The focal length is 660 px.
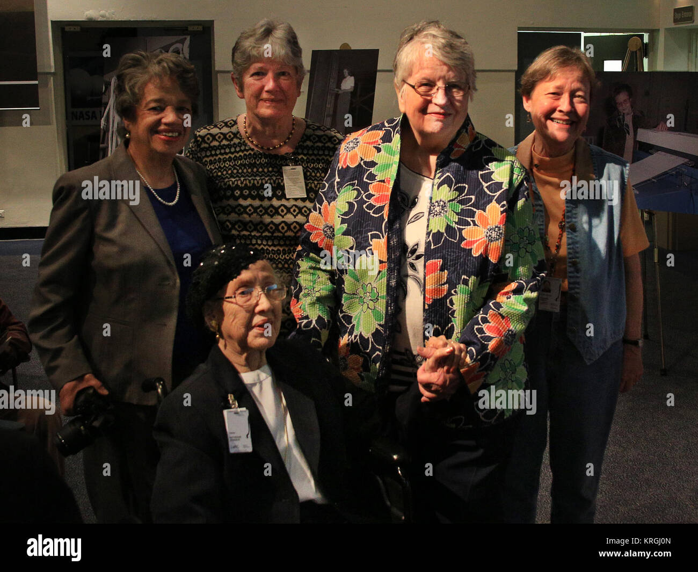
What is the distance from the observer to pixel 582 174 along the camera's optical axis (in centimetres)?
201

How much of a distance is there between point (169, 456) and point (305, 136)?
40.9 inches

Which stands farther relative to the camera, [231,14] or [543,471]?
[231,14]

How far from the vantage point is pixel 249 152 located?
1.99 meters

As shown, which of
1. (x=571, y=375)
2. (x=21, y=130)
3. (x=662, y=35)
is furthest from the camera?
(x=662, y=35)

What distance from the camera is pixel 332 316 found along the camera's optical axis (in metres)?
1.81

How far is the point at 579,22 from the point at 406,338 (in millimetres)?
3721

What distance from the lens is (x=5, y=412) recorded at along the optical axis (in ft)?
5.97

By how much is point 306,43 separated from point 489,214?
112 inches

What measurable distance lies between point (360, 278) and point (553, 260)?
66 cm

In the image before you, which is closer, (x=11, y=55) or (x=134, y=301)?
(x=134, y=301)

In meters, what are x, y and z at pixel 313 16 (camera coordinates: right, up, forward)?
(-0.24, 1.78, 4.38)

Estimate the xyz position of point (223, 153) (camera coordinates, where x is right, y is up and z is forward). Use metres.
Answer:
(-0.38, 0.40, 2.01)

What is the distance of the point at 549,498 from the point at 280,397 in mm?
1658

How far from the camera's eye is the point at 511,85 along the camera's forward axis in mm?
5059

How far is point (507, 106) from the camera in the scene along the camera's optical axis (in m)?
5.57

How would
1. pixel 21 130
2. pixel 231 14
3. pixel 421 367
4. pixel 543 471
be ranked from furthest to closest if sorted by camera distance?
pixel 231 14, pixel 543 471, pixel 21 130, pixel 421 367

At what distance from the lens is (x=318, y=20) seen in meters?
4.37

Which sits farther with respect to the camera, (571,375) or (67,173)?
(571,375)

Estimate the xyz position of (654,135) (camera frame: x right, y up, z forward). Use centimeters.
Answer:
(171, 84, 369)

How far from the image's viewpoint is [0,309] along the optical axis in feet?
6.75

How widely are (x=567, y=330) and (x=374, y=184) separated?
775 millimetres

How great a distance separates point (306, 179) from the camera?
200 cm
